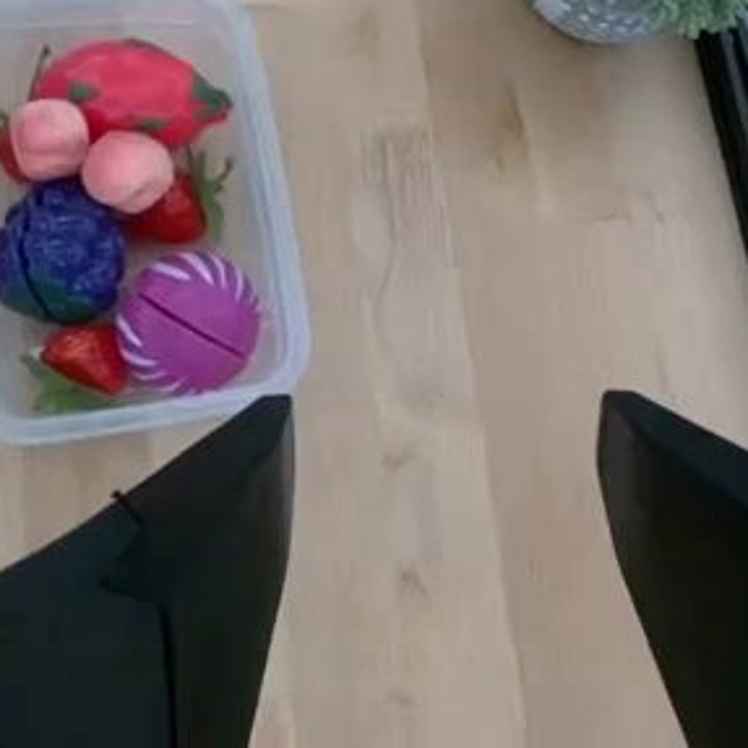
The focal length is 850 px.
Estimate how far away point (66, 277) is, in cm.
29.9
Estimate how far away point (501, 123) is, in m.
0.41
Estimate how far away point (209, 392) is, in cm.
31.1
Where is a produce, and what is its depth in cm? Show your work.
Location: (121, 201)
Endpoints: (96, 140), (157, 201)
Apparent size = sqrt((157 - 96)^2 + (201 - 140)^2) = 86 px
True size: about 3.1 cm
Distance from the camera = focal length * true size / apparent size = 850 * 3.1 / 86 = 30.6 cm
